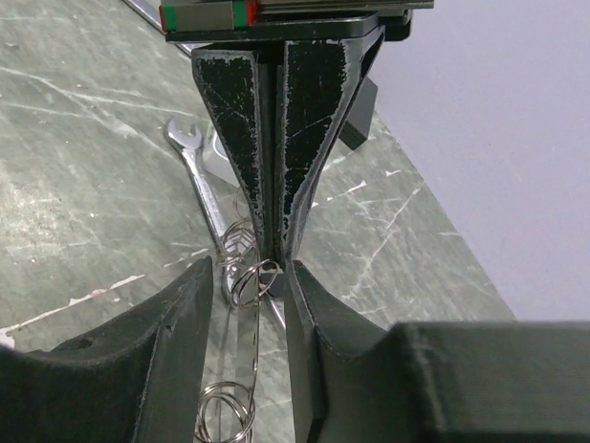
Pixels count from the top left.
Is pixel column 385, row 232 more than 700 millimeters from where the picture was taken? no
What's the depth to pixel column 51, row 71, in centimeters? 29.2 centimeters
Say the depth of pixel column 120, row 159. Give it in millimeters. 297 millimeters
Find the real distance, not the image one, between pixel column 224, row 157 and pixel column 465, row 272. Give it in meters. 0.394 meters
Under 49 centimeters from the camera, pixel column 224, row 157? yes
